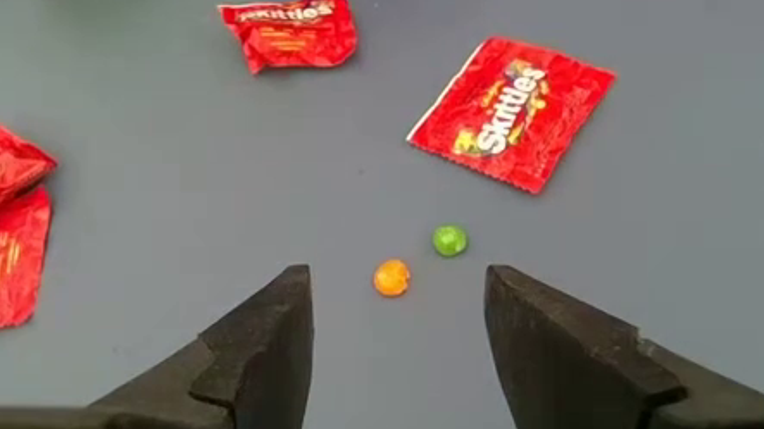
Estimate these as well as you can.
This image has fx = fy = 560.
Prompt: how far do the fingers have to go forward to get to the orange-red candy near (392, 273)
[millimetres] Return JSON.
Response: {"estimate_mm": 126}

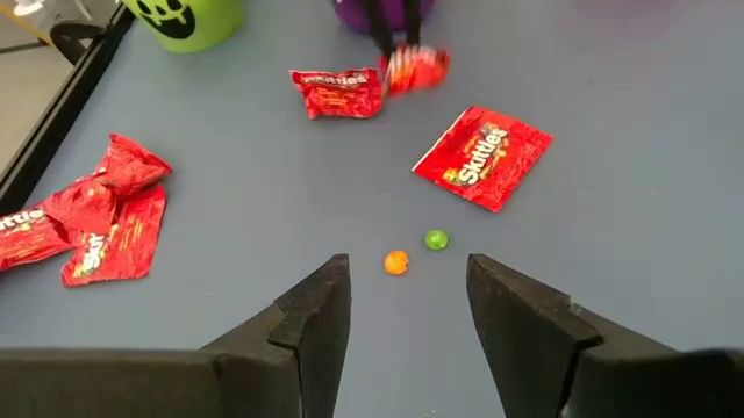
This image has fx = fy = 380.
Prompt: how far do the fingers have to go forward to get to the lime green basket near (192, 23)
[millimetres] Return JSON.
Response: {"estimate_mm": 365}

